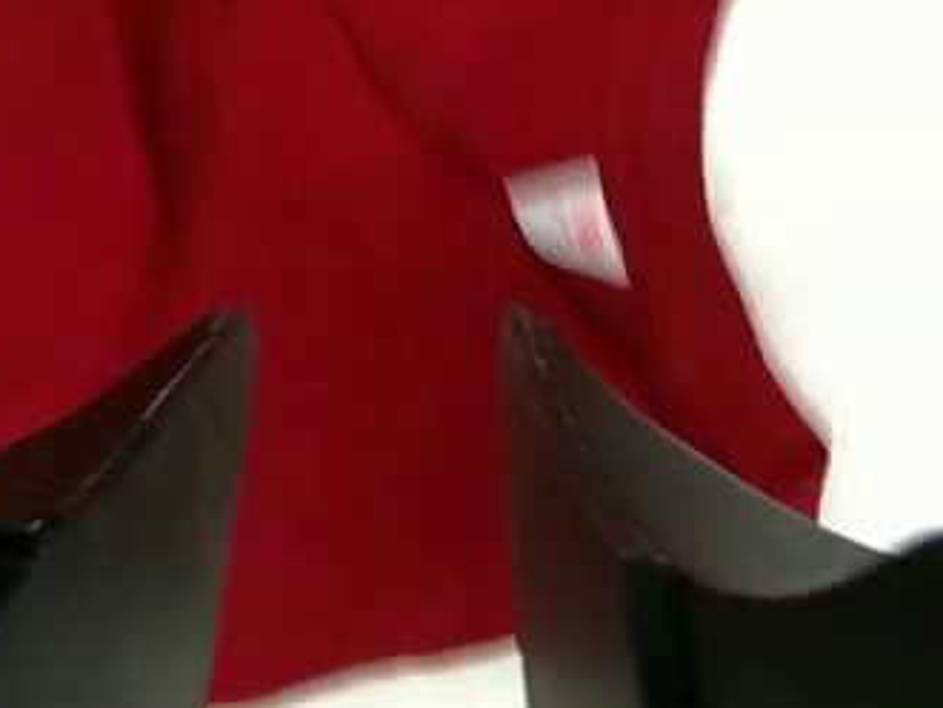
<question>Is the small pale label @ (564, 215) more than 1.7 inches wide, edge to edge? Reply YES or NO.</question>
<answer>NO</answer>
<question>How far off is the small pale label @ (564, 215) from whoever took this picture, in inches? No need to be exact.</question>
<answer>Around 11 inches</answer>
